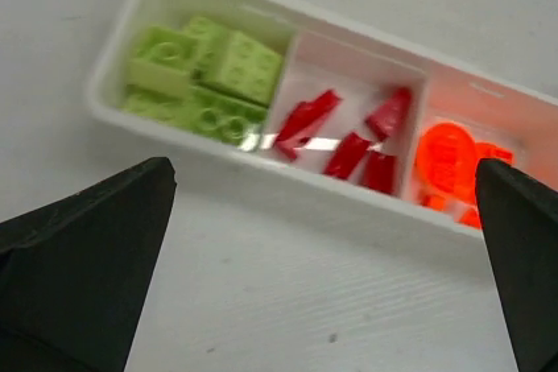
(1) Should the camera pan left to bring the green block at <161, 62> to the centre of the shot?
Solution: Yes
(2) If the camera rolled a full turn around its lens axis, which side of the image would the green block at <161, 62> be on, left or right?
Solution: Left
